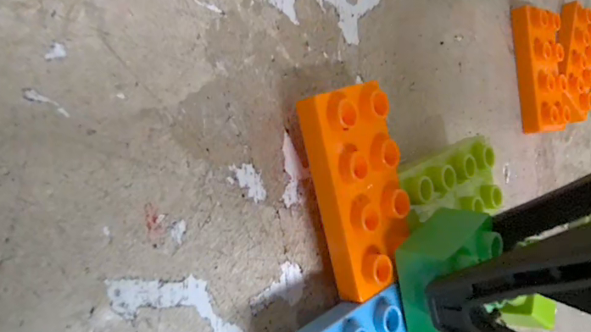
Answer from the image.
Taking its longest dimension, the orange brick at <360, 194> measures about 6.1 cm.
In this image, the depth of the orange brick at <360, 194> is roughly 18.3 cm.
